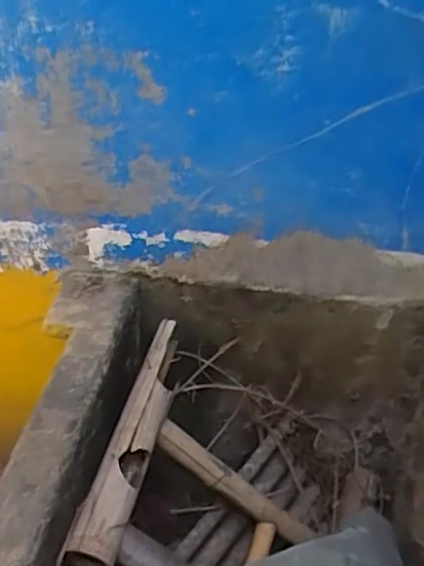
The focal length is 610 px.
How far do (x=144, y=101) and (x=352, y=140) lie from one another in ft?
1.194

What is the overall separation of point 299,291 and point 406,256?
0.217 m

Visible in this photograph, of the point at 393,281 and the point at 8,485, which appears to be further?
the point at 393,281

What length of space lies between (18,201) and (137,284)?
11.77 inches

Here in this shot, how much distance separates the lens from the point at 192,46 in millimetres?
1021

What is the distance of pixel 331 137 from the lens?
1.054 metres

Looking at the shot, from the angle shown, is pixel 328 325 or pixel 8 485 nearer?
pixel 8 485

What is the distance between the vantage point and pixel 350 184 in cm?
109.9

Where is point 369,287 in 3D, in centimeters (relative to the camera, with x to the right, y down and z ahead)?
(31.1, 0.8, 123.6)

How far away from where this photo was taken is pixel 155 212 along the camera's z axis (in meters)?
1.189

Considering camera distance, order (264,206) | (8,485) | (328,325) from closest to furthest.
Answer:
(8,485) → (264,206) → (328,325)

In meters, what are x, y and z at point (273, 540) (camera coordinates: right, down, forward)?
(0.125, 0.525, 1.272)

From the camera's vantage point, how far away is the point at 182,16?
1.000 metres

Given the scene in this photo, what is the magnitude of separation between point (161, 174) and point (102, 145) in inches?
4.72

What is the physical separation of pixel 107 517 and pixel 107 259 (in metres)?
0.525

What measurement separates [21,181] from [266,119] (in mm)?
495

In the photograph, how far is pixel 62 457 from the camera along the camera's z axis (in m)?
0.925

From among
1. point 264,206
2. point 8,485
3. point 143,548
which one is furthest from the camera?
point 264,206

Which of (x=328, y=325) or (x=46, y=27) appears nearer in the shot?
(x=46, y=27)

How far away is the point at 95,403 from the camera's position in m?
1.038

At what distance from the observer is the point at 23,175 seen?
117.4 centimetres

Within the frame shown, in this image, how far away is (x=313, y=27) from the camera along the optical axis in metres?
0.949

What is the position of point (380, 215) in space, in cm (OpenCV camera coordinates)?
(30.4, -12.2, 112.9)
